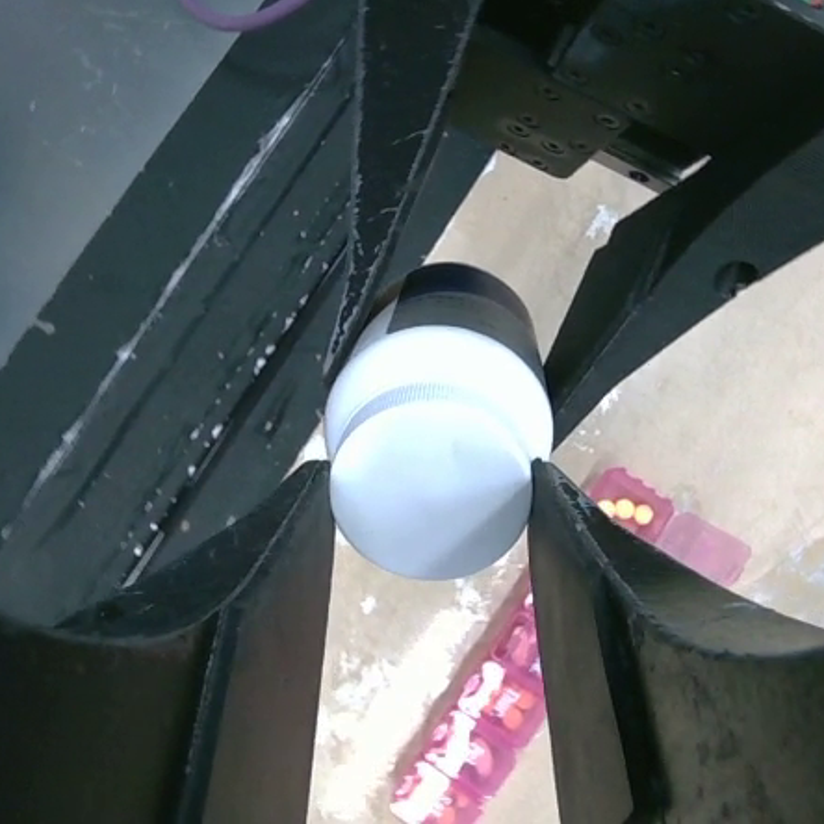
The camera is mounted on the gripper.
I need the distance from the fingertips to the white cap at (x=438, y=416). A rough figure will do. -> 2 centimetres
